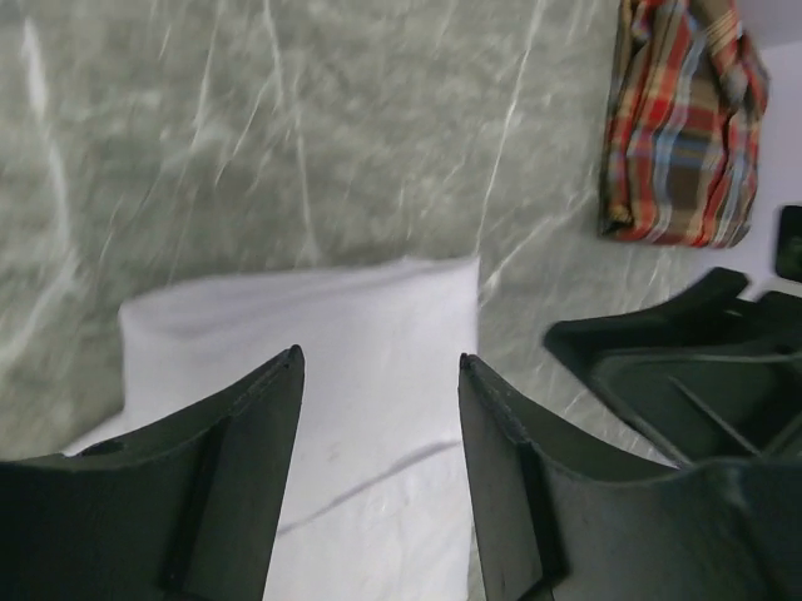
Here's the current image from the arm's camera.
The cloth located at (374, 525) stays where it is. Does the plaid shirt located at (689, 94) need to move up or down in the image to get there?
A: up B: down
B: down
Which is it in the photo: is the plaid shirt located at (689, 94) to the left or to the right of the cloth located at (374, 525)?
A: right B: left
A: right
When the cloth located at (374, 525) is the comparison point, does the plaid shirt located at (689, 94) sit closer to the camera or farther from it?
A: closer B: farther
B: farther
